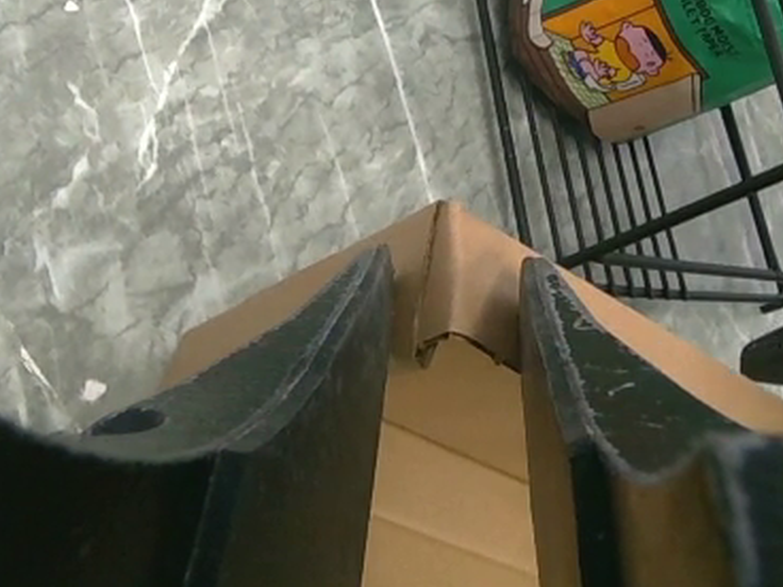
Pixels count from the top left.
<question>If the gripper moves 30 cm forward, will its fingertips overshoot the green bag at pixel column 635, row 30?</question>
<answer>Yep.</answer>
<question>I need the image direction: is the box at pixel column 452, row 575 up or down from the green bag at pixel column 635, row 30 in this shot?</question>
<answer>Down.</answer>
<question>I need the box at pixel column 452, row 575 at the green bag at pixel column 635, row 30. Do I move it left or right in the picture?</question>
<answer>Right.</answer>
